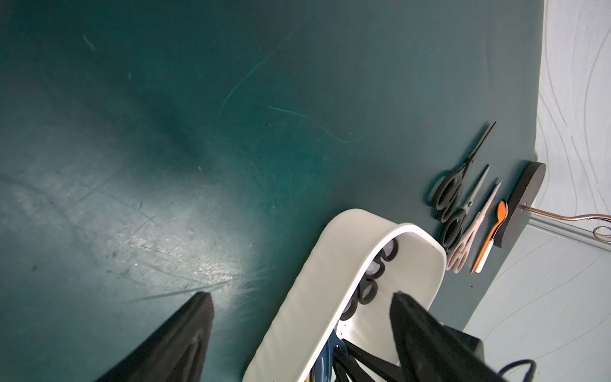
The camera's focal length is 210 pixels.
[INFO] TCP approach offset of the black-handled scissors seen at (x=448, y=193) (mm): 219
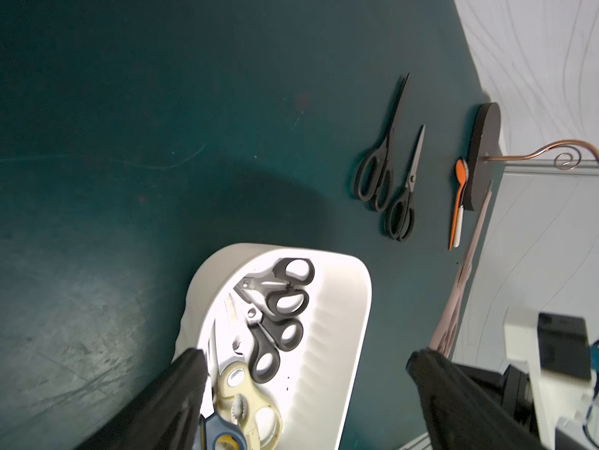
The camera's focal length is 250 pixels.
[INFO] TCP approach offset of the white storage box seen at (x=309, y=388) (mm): 104
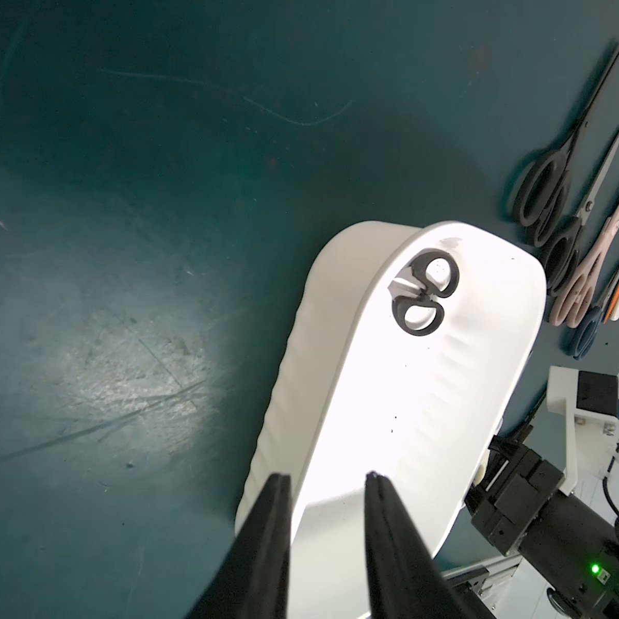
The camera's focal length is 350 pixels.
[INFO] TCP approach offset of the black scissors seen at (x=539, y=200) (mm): 226
